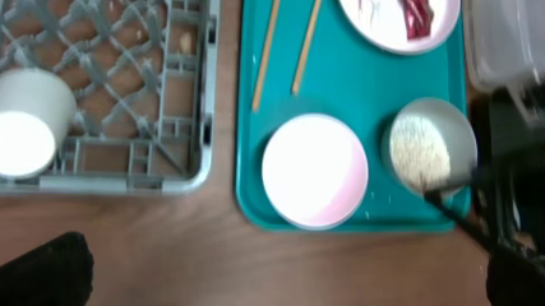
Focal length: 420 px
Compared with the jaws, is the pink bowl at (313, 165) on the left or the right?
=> Right
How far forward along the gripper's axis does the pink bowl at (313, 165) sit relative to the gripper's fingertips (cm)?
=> 32.6 centimetres
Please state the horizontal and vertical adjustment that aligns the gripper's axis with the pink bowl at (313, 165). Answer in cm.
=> Right 2.5 centimetres / down 19.4 centimetres
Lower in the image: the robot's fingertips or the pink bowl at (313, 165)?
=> The robot's fingertips
